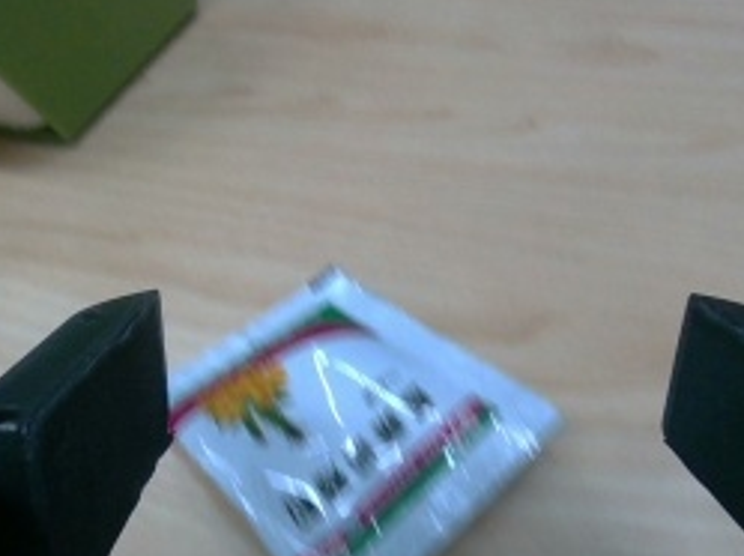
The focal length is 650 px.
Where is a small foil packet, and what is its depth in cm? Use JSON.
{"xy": [360, 431], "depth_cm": 15.1}
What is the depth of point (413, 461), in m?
0.146
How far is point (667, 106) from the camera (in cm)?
25.0
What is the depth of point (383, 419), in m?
0.152
